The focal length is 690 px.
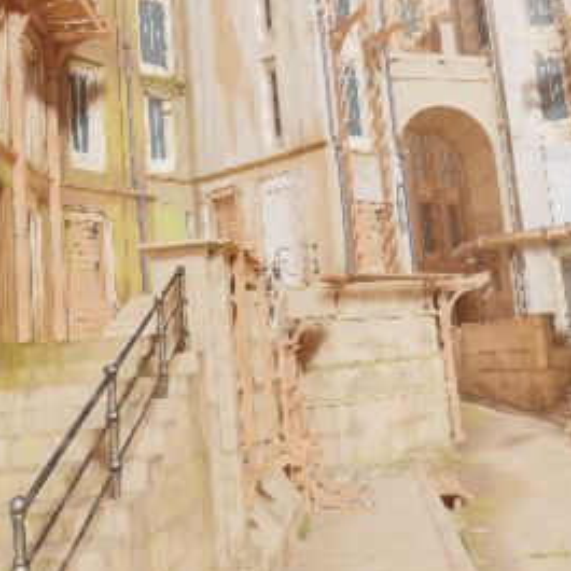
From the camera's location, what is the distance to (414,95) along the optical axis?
24983 millimetres

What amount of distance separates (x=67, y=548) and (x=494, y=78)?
24755mm

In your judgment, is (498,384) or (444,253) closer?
(498,384)

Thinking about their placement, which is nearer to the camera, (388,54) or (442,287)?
(442,287)

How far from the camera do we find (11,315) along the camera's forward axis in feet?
50.0

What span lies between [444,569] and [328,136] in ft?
48.9

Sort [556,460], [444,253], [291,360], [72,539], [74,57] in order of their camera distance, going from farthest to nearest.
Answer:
[444,253]
[74,57]
[556,460]
[291,360]
[72,539]

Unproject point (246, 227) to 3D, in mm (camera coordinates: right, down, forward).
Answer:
(-1220, -2028, 23349)

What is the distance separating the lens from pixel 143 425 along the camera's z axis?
20.4 feet

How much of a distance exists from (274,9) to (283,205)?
6.77 meters

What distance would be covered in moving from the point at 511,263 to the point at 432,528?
1520cm

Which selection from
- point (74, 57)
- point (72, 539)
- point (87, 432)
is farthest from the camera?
point (74, 57)

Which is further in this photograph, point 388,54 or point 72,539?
point 388,54

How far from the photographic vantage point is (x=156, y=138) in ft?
82.1

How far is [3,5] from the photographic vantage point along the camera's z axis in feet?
52.4

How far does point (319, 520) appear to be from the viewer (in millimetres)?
13586

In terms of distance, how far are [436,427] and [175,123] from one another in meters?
14.0

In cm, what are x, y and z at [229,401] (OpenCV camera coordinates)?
(-61, 130, 802)

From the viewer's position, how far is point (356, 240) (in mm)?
21681

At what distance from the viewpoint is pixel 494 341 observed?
25.6 m

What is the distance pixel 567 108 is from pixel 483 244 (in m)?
6.32

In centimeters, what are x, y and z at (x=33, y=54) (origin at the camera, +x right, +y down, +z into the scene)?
(-637, -596, 1798)

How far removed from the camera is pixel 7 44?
16062 millimetres
